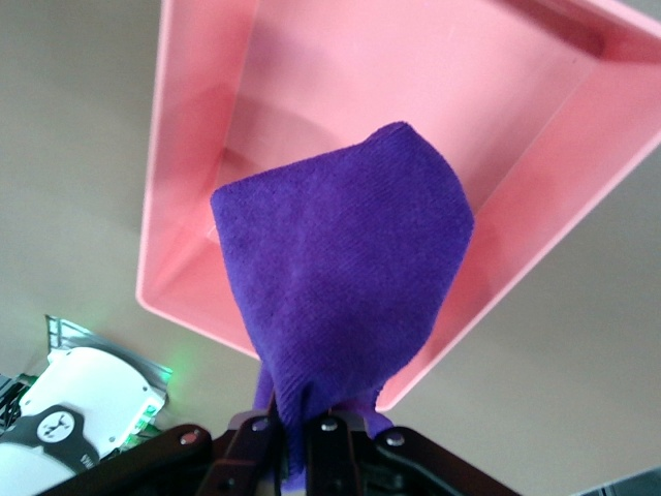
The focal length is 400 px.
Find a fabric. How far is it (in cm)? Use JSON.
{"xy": [345, 242], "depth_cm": 13.5}
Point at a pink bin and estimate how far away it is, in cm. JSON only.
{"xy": [535, 93], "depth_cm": 26.9}
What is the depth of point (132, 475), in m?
0.095
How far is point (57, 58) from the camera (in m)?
0.330
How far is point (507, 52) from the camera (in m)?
0.258
